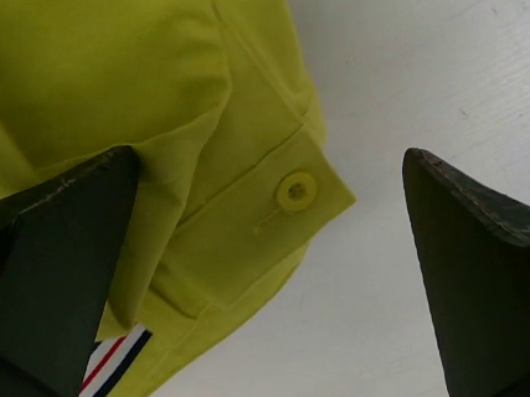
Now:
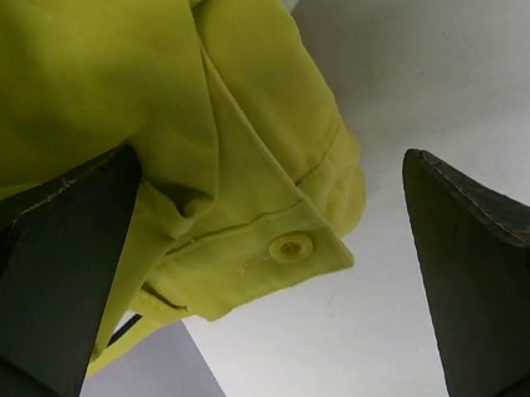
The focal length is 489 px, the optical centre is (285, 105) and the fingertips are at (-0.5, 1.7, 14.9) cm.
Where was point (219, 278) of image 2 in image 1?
[234, 247]
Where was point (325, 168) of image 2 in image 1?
[310, 117]
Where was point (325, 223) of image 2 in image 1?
[324, 157]
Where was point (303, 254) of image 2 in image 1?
[308, 199]
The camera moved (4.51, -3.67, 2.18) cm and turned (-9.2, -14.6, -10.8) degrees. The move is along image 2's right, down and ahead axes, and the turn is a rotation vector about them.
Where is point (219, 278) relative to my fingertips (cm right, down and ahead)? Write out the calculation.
Same point in image 1: (234, 247)
Lens distortion: small
Corrected for the turn = (234, 247) rotated by (9.2, 14.6, 10.8) degrees = (341, 165)
Parallax in x = 341 - 219 = 122 px
Pixels from centre = 341 - 285 = 56 px
Depth = (focal length * move right - pixels from centre * move ahead) / parallax = (489 * 4.51 - 56 * 2.18) / 122 = (2205.39 - 122.08) / 122 = 2083.31 / 122 = 17.1 cm
Right of the camera = (x - centre x) * depth / focal length = (219 - 285) * 17.1 / 489 = -2.3 cm
Down from the camera = (y - centre y) * depth / focal length = (278 - 105) * 17.1 / 489 = 6.0 cm
Offset = (right, down, depth) - fingertips = (-2.3, 6.0, 17.1) - (-0.5, 1.7, 14.9) = (-1.8, 4.3, 2.2) cm
Between the fingers? no
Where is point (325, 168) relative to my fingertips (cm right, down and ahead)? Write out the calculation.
Same point in image 1: (310, 117)
Lens distortion: small
Corrected for the turn = (310, 117) rotated by (9.2, 14.6, 10.8) degrees = (444, 54)
Parallax in x = 444 - 325 = 119 px
Pixels from centre = 444 - 285 = 159 px
Depth = (focal length * move right - pixels from centre * move ahead) / parallax = (489 * 4.51 - 159 * 2.18) / 119 = (2205.39 - 346.62) / 119 = 1858.77 / 119 = 15.6 cm
Right of the camera = (x - centre x) * depth / focal length = (325 - 285) * 15.6 / 489 = 1.3 cm
Down from the camera = (y - centre y) * depth / focal length = (168 - 105) * 15.6 / 489 = 2.0 cm
Offset = (right, down, depth) - fingertips = (1.3, 2.0, 15.6) - (-0.5, 1.7, 14.9) = (1.8, 0.3, 0.7) cm
Between the fingers? yes
